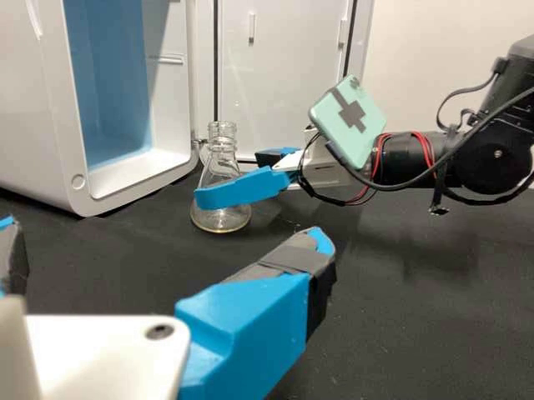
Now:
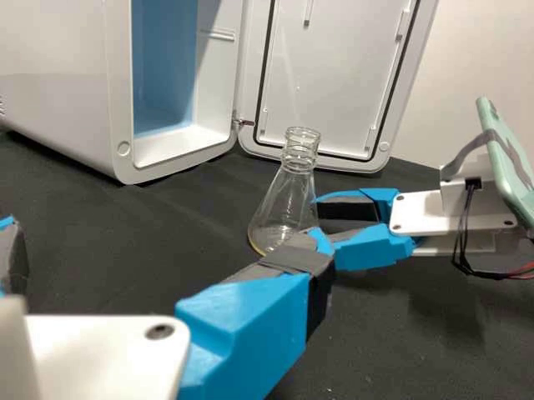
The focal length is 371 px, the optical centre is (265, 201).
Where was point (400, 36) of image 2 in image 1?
[341, 43]
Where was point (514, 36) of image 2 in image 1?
[450, 33]
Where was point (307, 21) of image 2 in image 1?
[251, 38]
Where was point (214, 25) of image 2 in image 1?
[162, 50]
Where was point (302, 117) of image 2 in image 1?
[260, 131]
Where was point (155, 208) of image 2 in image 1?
[117, 237]
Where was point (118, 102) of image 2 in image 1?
[67, 136]
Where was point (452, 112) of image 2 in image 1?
[403, 111]
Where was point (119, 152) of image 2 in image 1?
[74, 186]
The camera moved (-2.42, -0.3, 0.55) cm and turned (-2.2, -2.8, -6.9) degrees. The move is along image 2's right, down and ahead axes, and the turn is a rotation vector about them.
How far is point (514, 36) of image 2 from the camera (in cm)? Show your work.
Same point in image 1: (450, 33)
Lens distortion: small
Without the rotation = (450, 33) rotated by (2.2, 2.8, 6.9) degrees = (498, 36)
Shift in x = 498 - 514 = -16 px
Pixels from centre = 498 - 265 = 233 px
Depth = (focal length × move right - pixels from centre × move ahead) / shift = (371 × (-2.42) - 233 × 0.55) / (-16) = (-897.82 - 128.15) / (-16) = -1025.97 / (-16) = 64.1 cm
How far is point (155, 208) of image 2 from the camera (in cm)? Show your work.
Same point in image 1: (117, 237)
Lens distortion: small
Without the rotation = (117, 237) rotated by (2.2, 2.8, 6.9) degrees = (136, 206)
Shift in x = 136 - 155 = -19 px
Pixels from centre = 136 - 265 = -129 px
Depth = (focal length × move right - pixels from centre × move ahead) / shift = (371 × (-2.42) - (-129) × 0.55) / (-19) = (-897.82 - (-70.95)) / (-19) = -826.87 / (-19) = 43.5 cm
